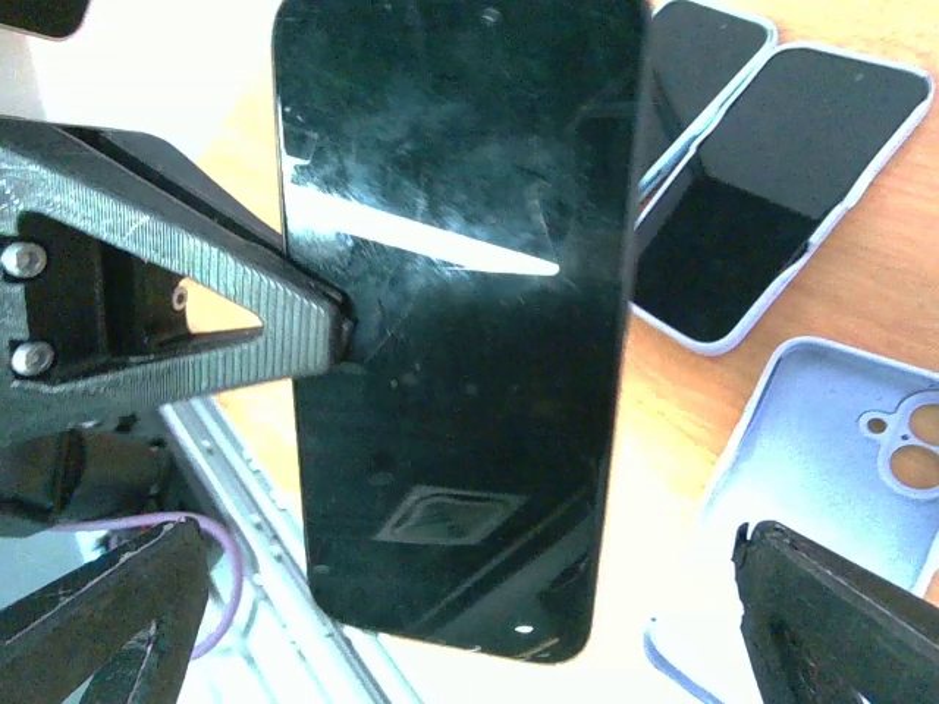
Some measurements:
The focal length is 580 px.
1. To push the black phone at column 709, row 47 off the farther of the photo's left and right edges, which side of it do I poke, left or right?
Right.
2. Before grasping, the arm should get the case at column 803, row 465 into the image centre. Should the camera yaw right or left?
Right.
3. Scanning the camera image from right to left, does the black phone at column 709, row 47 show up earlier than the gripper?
Yes.
